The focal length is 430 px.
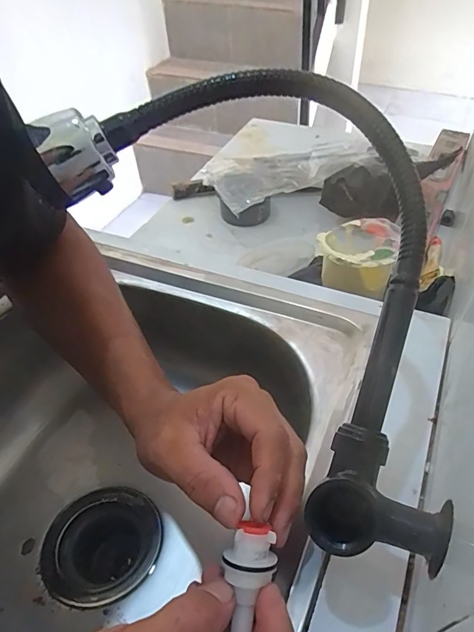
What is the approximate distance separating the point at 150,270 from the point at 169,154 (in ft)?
5.803

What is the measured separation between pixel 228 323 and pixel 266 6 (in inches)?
88.84

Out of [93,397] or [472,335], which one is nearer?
[472,335]

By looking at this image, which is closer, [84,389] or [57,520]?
[57,520]

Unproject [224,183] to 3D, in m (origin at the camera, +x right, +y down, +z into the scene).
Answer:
(-0.017, -0.209, 0.729)

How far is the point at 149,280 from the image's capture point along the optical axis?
465mm

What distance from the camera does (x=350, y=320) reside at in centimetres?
39.6

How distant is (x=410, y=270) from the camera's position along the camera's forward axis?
0.793ft

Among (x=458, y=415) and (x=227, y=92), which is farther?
(x=458, y=415)

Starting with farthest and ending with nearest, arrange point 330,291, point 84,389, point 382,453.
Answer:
1. point 84,389
2. point 330,291
3. point 382,453

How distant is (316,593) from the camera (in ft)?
0.774

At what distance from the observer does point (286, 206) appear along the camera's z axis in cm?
81.3

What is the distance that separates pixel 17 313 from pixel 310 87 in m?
0.364

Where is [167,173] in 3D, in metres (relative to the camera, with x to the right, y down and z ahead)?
(-0.318, -0.653, 2.160)

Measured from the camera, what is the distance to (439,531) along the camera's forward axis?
198mm

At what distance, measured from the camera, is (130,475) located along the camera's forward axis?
47.2cm

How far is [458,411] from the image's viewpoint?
12.76 inches

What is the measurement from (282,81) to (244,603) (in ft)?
0.972

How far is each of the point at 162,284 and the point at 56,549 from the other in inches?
10.83

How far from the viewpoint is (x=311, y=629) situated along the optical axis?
8.68 inches

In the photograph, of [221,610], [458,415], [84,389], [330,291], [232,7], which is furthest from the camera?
[232,7]

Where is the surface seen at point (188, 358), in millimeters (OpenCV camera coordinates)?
(-53, 50, 486)

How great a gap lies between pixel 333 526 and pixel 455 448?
161 mm
